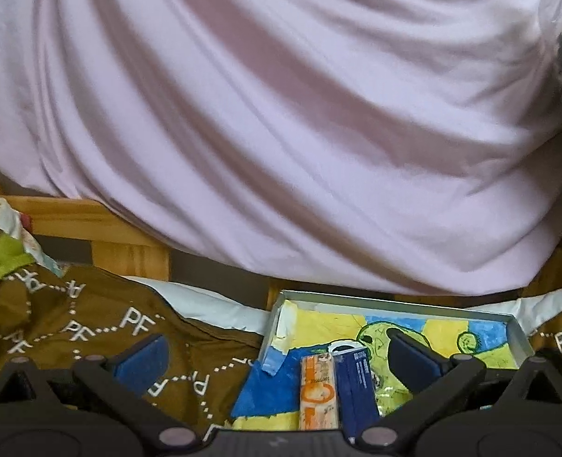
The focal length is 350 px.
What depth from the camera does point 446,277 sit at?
458mm

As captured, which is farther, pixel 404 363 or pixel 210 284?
pixel 210 284

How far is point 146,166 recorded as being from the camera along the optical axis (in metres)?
0.408

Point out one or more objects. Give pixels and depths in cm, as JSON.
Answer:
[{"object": "orange snack bar", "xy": [319, 391], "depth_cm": 31.1}, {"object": "dark blue packet", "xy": [358, 388], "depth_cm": 33.0}, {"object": "brown printed blanket", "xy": [58, 326], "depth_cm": 30.7}, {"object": "grey tray", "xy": [391, 306], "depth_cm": 45.4}]

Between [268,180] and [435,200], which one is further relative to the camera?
[435,200]

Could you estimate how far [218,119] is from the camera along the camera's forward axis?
384 millimetres

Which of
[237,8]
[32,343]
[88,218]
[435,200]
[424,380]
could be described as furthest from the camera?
[435,200]

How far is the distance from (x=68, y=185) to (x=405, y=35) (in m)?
0.550

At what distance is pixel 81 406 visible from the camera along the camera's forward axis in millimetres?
75

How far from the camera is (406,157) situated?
18.21 inches

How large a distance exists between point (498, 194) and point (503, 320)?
0.207 metres

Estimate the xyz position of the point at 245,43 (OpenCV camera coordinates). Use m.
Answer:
(-0.045, -0.240, 0.401)

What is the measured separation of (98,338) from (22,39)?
46.0cm

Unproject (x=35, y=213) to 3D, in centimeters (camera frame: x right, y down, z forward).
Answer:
(-37.3, -3.0, 42.7)

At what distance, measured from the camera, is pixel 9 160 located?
1.347 ft

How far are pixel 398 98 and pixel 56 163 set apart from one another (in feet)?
1.660

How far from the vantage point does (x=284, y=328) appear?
1.409 feet

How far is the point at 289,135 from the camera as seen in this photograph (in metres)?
0.428
